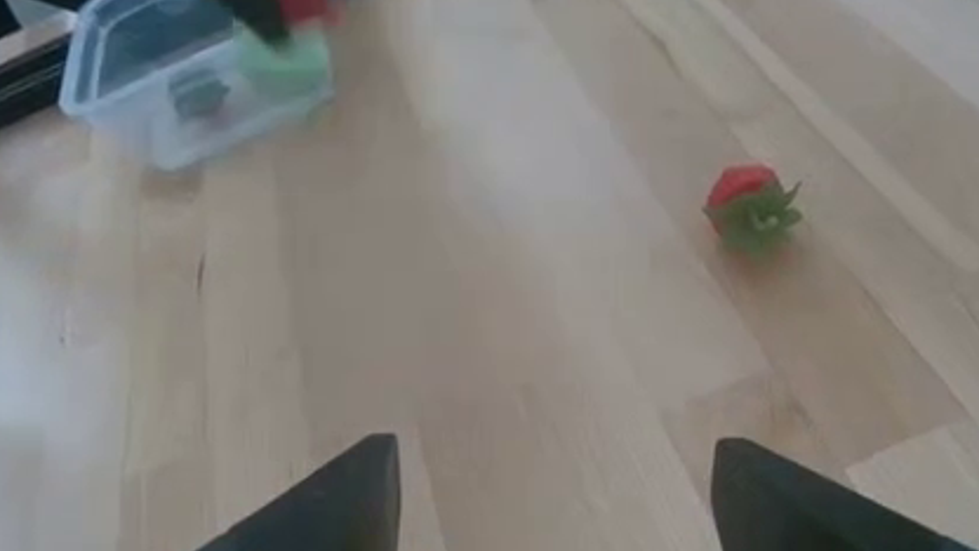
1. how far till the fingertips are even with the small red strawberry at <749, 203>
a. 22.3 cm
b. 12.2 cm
a
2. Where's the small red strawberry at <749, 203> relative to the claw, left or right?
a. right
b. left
a
